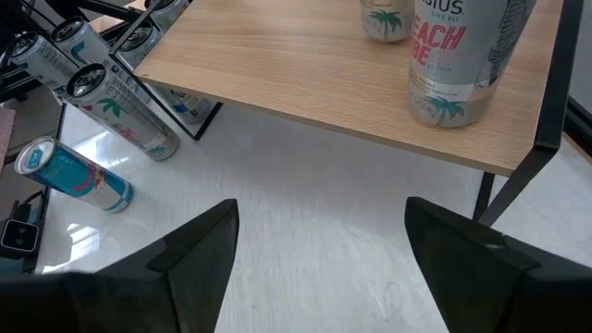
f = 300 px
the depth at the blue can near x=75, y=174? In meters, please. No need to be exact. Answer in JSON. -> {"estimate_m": 0.37}
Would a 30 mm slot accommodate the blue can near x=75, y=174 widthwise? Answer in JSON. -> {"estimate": false}
